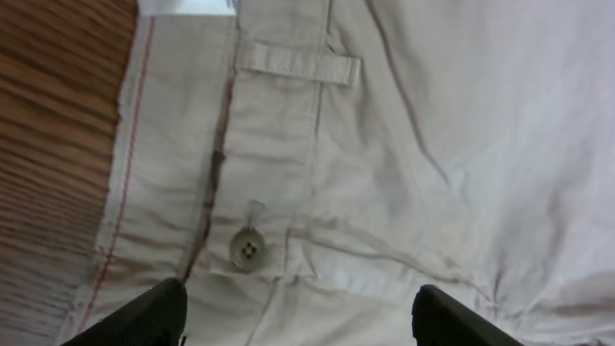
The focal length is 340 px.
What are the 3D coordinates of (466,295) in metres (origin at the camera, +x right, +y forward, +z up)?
(0.100, 0.210, -0.077)

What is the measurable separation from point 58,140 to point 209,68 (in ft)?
0.222

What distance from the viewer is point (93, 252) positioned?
143 mm

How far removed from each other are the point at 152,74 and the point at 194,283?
0.319ft

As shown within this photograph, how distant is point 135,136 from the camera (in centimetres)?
14.2

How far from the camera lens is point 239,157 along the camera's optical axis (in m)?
0.159

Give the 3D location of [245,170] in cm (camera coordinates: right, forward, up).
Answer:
(-2.9, 16.1, 0.1)

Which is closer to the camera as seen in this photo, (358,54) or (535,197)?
(358,54)

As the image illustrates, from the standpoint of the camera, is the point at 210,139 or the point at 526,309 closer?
the point at 210,139

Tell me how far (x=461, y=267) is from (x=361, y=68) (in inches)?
5.27

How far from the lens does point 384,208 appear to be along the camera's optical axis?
0.602ft

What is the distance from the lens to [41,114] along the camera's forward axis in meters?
0.129

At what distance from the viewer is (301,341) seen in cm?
18.1

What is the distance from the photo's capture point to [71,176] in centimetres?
13.6

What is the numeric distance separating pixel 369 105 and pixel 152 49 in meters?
0.103

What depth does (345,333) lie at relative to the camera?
190 millimetres

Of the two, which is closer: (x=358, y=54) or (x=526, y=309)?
(x=358, y=54)

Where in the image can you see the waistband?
[177,146]

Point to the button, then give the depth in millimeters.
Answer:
[245, 248], 164 millimeters
